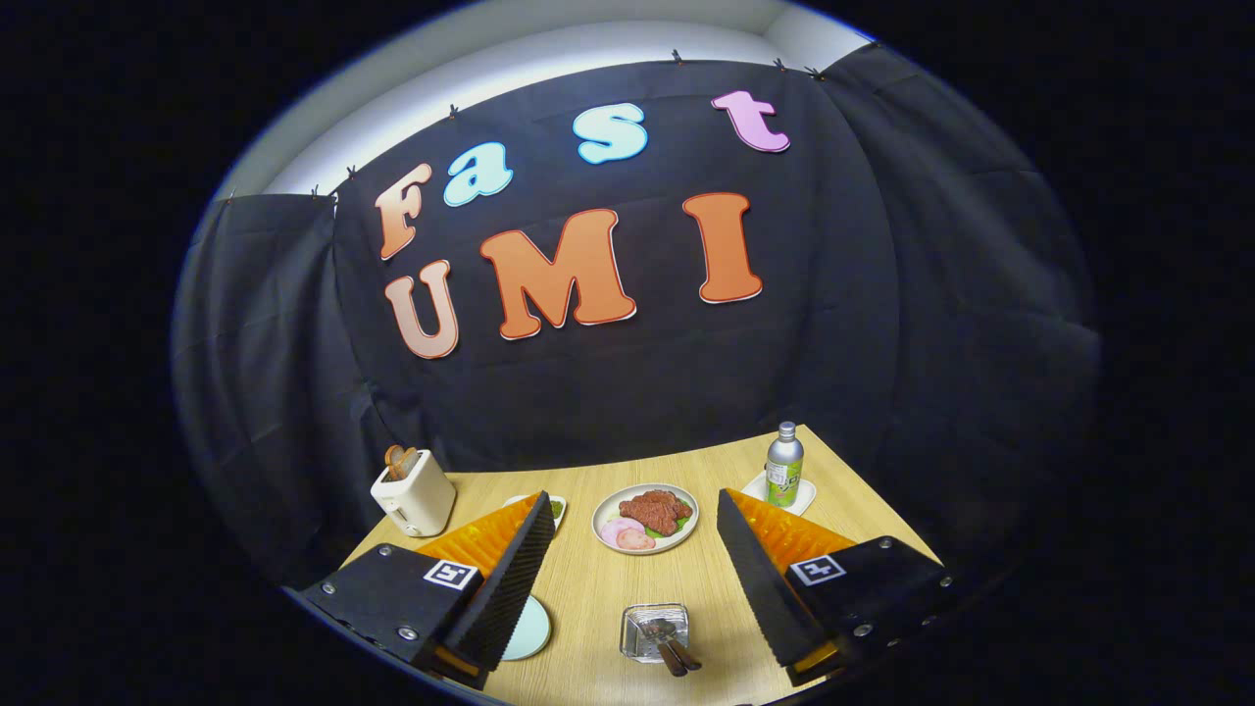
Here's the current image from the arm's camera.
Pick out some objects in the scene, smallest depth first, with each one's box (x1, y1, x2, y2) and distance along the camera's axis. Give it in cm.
- green aluminum bottle: [765, 422, 804, 508]; 43.5 cm
- pink sliced food: [617, 528, 656, 550]; 47.9 cm
- white toaster: [371, 449, 456, 537]; 50.0 cm
- white coaster: [742, 471, 817, 516]; 54.6 cm
- blue letter: [444, 142, 513, 207]; 64.7 cm
- orange letter: [375, 164, 432, 261]; 66.7 cm
- orange letter: [480, 209, 636, 340]; 72.1 cm
- orange letter: [682, 193, 763, 304]; 72.6 cm
- orange letter: [384, 260, 458, 359]; 77.0 cm

